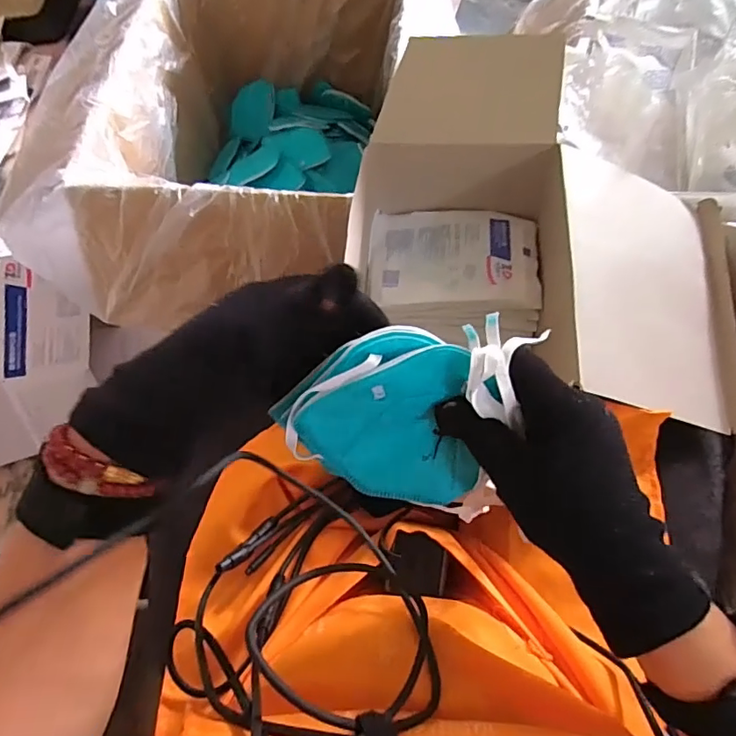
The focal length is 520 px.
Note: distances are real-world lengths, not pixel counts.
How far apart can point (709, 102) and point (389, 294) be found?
39.9cm

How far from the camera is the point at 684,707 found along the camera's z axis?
252 mm

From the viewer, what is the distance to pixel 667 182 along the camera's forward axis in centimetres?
58.2

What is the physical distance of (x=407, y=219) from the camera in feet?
2.028

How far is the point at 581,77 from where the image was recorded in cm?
54.3

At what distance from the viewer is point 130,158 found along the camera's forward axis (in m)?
0.766

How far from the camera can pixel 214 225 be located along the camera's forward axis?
24.85 inches

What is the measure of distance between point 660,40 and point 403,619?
24.60 inches

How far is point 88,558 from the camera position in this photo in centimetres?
23.1

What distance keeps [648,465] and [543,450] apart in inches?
9.32

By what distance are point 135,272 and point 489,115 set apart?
18.26 inches

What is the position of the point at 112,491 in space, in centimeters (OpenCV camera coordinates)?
(-11.9, 5.8, 24.2)

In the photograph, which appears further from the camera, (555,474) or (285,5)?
(285,5)

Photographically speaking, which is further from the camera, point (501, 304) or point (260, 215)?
point (260, 215)

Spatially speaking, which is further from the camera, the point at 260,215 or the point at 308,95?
the point at 308,95

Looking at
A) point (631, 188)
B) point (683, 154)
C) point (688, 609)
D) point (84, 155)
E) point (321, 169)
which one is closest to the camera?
point (688, 609)

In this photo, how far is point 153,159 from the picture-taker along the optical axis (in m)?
0.810

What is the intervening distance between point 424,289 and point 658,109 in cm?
33.6

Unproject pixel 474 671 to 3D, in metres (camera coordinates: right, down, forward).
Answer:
(0.063, 0.179, 0.305)

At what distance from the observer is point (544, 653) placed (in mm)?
358

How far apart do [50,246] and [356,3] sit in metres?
0.647

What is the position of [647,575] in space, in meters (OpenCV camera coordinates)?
(0.132, 0.098, 0.244)

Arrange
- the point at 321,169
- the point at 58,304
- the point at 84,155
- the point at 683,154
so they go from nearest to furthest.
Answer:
the point at 683,154 < the point at 84,155 < the point at 321,169 < the point at 58,304
